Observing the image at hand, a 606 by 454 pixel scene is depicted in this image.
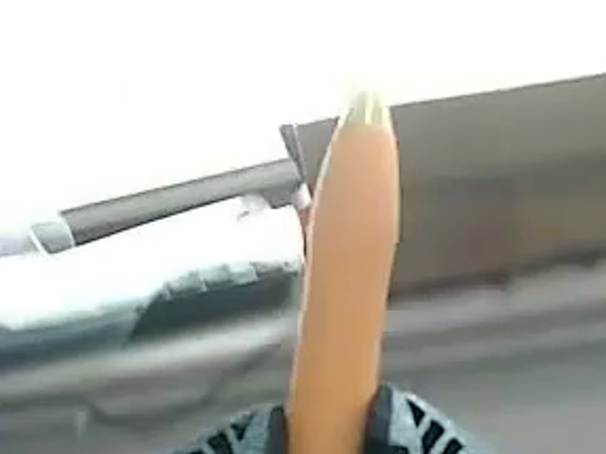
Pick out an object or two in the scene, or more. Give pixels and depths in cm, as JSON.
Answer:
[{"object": "orange pencil", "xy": [324, 383], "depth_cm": 13.2}]

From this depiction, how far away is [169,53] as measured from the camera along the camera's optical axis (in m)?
0.895

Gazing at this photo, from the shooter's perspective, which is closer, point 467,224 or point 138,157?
point 467,224

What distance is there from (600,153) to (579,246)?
45 millimetres

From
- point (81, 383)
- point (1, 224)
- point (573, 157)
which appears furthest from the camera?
point (1, 224)

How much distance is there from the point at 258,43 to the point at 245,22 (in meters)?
0.021

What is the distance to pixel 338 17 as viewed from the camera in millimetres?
835

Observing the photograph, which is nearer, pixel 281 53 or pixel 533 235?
pixel 533 235

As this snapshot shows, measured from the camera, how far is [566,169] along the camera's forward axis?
0.423 meters

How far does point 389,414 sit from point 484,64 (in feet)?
2.344

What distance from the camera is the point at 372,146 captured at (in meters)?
0.135

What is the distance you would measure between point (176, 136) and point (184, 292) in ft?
1.348

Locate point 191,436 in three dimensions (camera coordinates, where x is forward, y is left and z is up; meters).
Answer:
(0.501, 0.059, -0.110)

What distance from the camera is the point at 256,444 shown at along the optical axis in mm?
124

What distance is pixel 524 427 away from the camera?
1.506 ft

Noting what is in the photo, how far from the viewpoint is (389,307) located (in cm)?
45.6

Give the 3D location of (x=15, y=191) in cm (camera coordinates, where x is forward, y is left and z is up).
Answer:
(99.5, 28.7, 3.5)

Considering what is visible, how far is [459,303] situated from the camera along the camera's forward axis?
0.436 m
